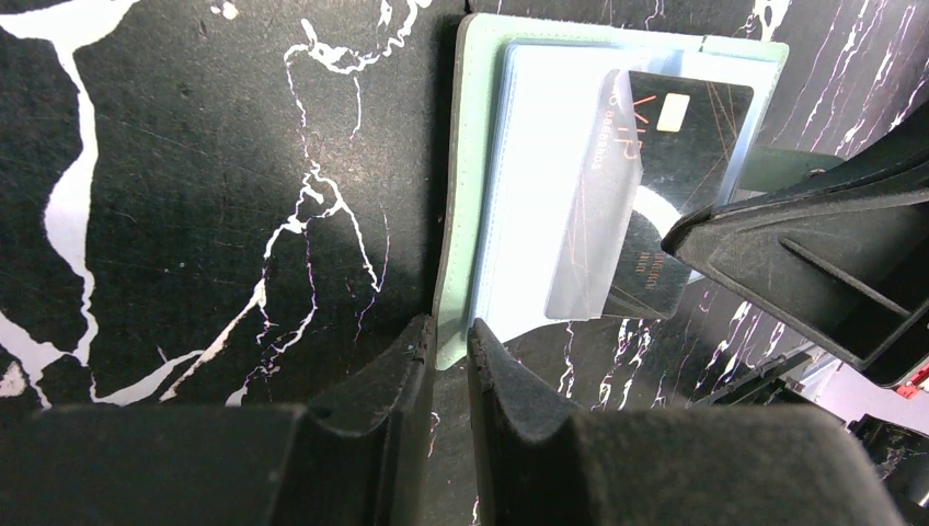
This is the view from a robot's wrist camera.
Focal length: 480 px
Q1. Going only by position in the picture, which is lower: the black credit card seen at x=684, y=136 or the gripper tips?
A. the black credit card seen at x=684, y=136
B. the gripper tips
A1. B

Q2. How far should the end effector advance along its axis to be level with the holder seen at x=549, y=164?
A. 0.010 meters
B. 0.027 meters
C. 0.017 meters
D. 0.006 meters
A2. B

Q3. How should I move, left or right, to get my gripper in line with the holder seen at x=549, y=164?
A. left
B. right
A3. B

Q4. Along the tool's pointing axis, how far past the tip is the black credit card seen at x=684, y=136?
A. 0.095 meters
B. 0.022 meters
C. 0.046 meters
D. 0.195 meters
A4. C

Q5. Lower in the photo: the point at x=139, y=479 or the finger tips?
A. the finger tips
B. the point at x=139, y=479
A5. B

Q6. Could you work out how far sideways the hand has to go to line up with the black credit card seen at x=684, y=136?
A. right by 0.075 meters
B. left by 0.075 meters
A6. A

